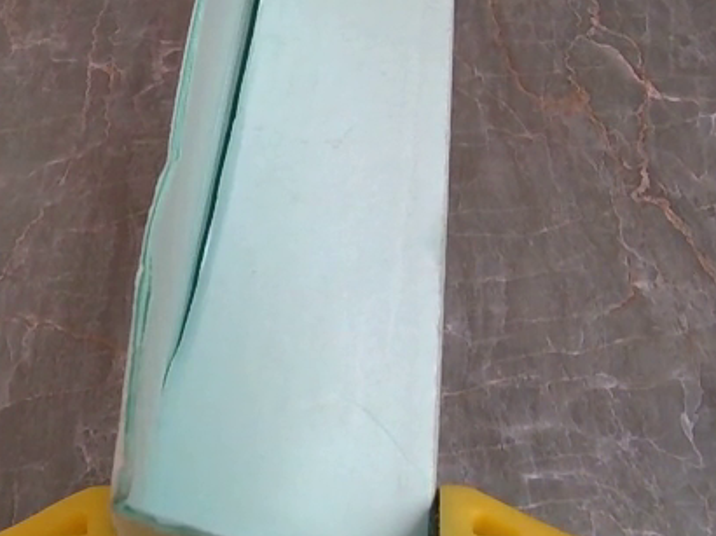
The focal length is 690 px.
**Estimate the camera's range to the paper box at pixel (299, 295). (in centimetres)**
10.1cm

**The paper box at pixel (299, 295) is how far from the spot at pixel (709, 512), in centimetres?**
13.9cm

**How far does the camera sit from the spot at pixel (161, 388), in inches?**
3.6in

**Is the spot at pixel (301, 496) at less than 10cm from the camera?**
yes

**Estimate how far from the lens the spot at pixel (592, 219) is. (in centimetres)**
23.3cm

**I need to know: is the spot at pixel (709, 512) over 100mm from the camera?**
yes

